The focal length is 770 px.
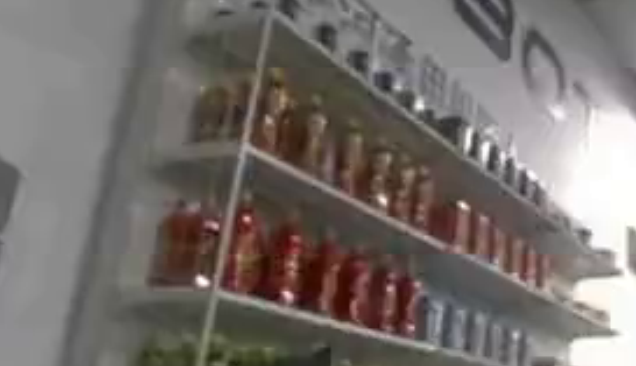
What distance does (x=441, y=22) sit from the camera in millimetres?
3196

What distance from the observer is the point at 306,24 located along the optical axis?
1.917m

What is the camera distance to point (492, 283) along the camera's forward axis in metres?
2.791

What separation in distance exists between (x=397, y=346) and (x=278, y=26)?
36.99 inches

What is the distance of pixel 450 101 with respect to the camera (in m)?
3.198

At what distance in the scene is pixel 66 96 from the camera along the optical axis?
6.135ft

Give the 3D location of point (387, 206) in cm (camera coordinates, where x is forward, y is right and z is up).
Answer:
(222.9, 20.8, -6.7)

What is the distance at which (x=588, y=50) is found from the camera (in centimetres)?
460.1

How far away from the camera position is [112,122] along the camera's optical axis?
1.955 metres

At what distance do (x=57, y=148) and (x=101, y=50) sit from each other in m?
0.264

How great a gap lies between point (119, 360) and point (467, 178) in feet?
4.290

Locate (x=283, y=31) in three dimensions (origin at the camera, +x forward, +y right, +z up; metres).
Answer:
(1.850, -0.072, 0.353)

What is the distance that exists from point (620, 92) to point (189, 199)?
3944 mm

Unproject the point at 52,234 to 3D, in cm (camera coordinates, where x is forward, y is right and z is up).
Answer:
(182.1, -56.2, -11.1)

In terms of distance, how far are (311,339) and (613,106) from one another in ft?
11.852

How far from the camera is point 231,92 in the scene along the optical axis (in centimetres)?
194.1

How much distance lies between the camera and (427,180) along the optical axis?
244.0cm
